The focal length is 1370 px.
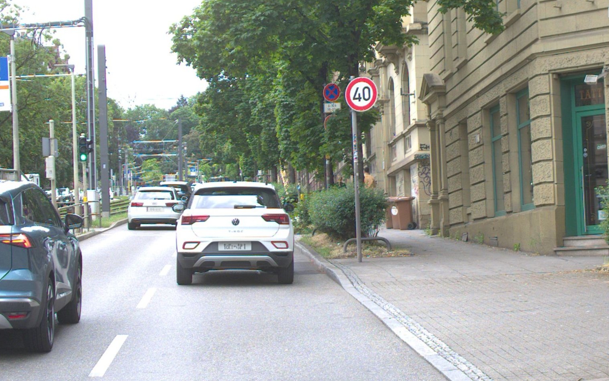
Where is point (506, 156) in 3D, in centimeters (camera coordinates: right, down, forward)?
(422, -71, 2869)

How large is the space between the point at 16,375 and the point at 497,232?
18680 mm

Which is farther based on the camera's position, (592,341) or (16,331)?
(592,341)

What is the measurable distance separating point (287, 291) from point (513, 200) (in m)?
10.3

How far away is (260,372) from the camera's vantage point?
1125 cm

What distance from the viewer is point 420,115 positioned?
4162cm

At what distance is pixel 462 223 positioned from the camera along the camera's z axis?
33.0 metres

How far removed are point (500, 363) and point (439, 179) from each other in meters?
27.3

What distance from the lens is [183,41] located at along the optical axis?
27.5m

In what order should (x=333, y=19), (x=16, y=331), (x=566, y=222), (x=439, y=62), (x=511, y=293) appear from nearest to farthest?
1. (x=16, y=331)
2. (x=511, y=293)
3. (x=566, y=222)
4. (x=333, y=19)
5. (x=439, y=62)

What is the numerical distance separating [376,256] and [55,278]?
1350cm

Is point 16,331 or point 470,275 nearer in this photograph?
point 16,331

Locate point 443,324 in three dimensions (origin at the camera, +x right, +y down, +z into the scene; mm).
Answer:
(1457, 1396, 14331)

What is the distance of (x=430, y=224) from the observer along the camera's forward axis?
38693 millimetres

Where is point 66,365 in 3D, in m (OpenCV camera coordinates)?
(-2.01, 1.47, 11.60)

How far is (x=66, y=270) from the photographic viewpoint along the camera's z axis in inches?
523

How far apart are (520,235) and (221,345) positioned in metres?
13.9

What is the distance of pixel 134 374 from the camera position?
36.3ft

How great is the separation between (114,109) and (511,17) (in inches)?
1364

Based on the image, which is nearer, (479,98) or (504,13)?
(504,13)

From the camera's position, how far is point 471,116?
3135 cm

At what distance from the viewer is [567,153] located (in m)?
23.5

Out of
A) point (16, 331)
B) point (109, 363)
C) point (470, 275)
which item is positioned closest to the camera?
point (16, 331)
